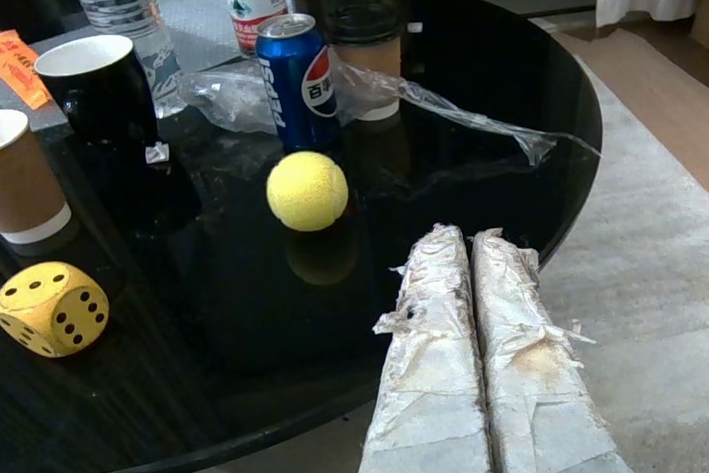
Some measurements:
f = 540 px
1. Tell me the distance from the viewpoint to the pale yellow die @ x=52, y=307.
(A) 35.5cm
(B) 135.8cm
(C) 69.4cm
(A) 35.5cm
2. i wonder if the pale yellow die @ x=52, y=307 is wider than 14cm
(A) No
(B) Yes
(A) No
